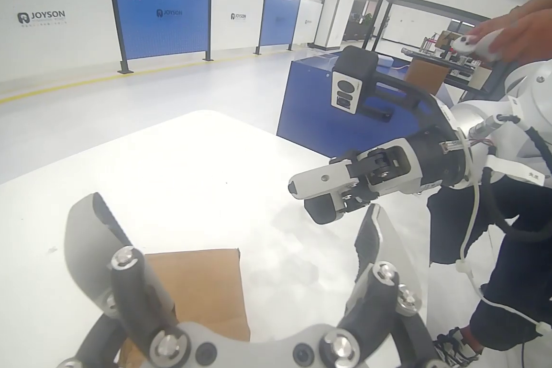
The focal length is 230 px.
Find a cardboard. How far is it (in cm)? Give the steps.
Pixel: (428, 75)
Edge pixels: (410, 65), (443, 82)
Span in the image = sqrt((443 - 410)^2 + (82 - 65)^2) = 37 px
Physical span ≈ 8.7 cm
Depth = focal length * physical span / span in the image = 230 * 8.7 / 37 = 54.1 cm
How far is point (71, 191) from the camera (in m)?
0.341
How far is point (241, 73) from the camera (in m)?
3.407
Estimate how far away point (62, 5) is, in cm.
200.7
